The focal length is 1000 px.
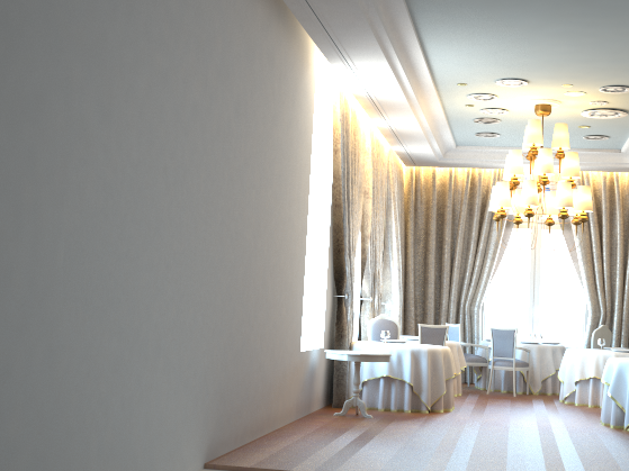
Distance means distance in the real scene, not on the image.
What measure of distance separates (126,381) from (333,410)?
649 centimetres

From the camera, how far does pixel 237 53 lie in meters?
8.48

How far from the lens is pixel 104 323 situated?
599cm

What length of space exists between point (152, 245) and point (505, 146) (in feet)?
39.8

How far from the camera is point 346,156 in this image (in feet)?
43.1

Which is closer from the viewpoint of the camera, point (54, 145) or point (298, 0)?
point (54, 145)

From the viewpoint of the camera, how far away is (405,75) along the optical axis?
39.3 ft

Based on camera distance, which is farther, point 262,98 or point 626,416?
point 626,416

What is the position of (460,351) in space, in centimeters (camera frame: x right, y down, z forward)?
(233, 184, 1591)

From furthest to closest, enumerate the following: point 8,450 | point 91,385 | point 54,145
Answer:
point 91,385 > point 54,145 > point 8,450

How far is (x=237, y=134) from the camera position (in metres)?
8.59

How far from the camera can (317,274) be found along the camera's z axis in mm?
12881

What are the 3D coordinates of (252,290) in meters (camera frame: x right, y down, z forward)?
(-0.57, 0.51, 9.28)

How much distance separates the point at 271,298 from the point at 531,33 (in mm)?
3959

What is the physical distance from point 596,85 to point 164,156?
769 cm

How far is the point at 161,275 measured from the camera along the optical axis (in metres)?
6.90

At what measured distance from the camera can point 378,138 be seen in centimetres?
1595

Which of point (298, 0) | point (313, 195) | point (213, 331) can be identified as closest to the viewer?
point (213, 331)

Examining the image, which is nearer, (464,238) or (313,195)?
(313,195)

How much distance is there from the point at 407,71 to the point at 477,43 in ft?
4.03

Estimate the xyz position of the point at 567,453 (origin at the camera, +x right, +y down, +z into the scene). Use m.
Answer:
(2.45, 2.11, 9.68)

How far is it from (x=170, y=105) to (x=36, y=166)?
1978 millimetres

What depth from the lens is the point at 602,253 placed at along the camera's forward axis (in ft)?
60.2
